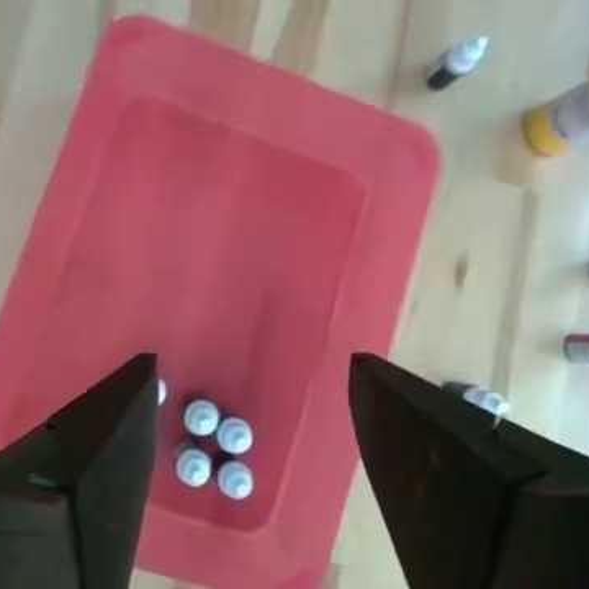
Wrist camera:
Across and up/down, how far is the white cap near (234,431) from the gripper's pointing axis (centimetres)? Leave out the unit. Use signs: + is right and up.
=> -0.1, -11.0
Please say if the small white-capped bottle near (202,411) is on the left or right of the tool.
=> left
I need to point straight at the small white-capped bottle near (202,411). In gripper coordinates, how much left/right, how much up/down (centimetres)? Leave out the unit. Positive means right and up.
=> -1.9, -10.2
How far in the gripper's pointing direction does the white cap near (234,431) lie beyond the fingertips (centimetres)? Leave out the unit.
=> 14.3
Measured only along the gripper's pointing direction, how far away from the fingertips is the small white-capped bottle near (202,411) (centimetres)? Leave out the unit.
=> 14.9
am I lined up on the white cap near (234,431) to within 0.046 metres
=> no
